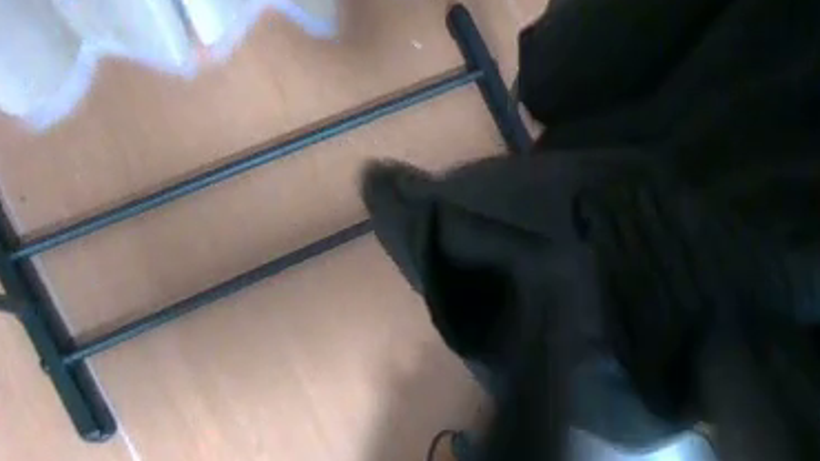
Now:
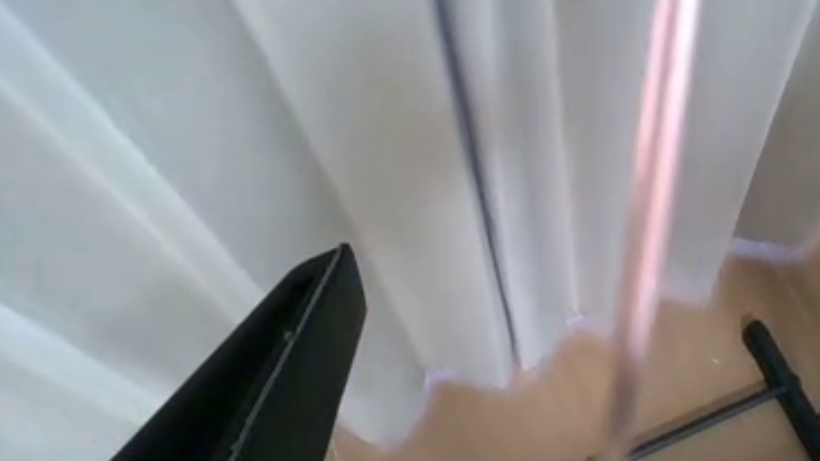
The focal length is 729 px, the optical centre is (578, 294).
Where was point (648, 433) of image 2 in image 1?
[343, 112]
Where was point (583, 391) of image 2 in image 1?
[273, 68]
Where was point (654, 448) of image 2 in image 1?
[349, 126]
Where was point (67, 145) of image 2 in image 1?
out of view
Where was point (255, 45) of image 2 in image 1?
out of view
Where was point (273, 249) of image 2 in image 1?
out of view
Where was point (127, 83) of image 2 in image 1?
out of view
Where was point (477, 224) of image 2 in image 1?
out of view
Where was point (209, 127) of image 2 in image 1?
out of view
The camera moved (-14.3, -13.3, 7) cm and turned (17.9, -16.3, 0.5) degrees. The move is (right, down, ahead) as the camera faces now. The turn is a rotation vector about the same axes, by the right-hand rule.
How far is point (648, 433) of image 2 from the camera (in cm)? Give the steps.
Match in image 1: (343, 112)
Lens distortion: small
Without the rotation = (343, 112) rotated by (-17.9, 16.3, -0.5) degrees = (562, 349)
Disparity in x = 562 − 648 = -86 px
Pixels from centre = 562 − 578 = -16 px
Depth = (focal length × move right − pixels from centre × move ahead) / disparity = (729 × (-14.3) − (-16) × 7) / (-86) = (-10424.7 − (-112)) / (-86) = -10312.7 / (-86) = 119.9 cm
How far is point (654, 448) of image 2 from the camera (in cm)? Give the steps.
Match in image 1: (349, 126)
Lens distortion: small
Without the rotation = (349, 126) rotated by (-17.9, 16.3, -0.5) degrees = (567, 362)
Disparity in x = 567 − 654 = -87 px
Pixels from centre = 567 − 578 = -11 px
Depth = (focal length × move right − pixels from centre × move ahead) / disparity = (729 × (-14.3) − (-11) × 7) / (-87) = (-10424.7 − (-77)) / (-87) = -10347.7 / (-87) = 118.9 cm
